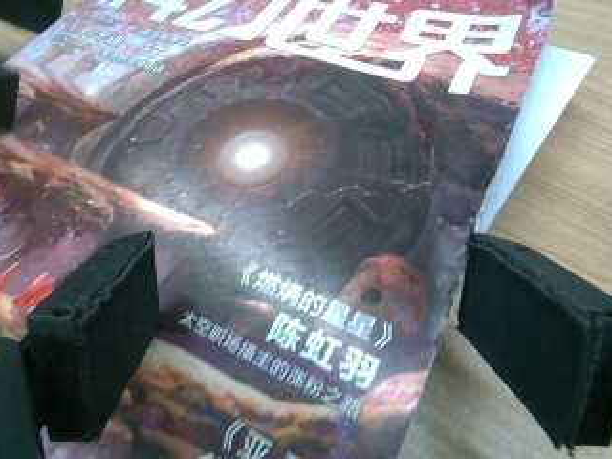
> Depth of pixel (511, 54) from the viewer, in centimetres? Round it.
Close to 13 centimetres.
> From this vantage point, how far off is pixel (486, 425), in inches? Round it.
4 inches from the camera.
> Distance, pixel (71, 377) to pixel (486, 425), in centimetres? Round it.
Approximately 10 centimetres.
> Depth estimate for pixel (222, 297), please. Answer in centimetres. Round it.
9 centimetres.
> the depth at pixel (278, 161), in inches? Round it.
About 4 inches from the camera.
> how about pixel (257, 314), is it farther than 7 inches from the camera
no
